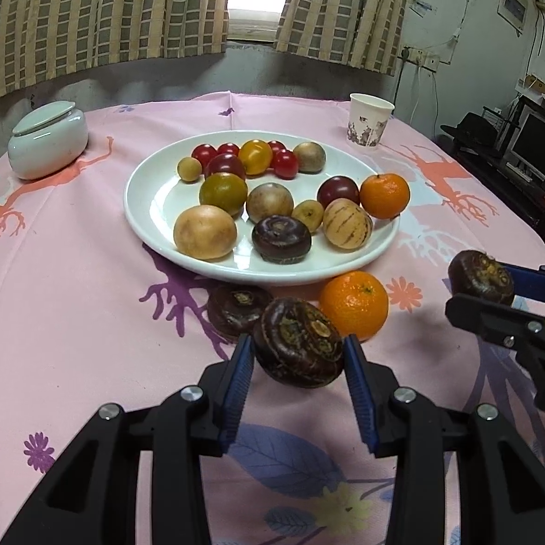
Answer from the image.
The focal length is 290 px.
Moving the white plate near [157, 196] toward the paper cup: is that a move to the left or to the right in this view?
Right.
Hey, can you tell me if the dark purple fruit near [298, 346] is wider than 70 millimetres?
No.
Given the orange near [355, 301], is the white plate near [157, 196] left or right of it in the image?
Left.
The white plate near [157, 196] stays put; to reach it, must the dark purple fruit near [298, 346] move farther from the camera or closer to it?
Farther.
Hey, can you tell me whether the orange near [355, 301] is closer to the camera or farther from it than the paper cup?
Closer.
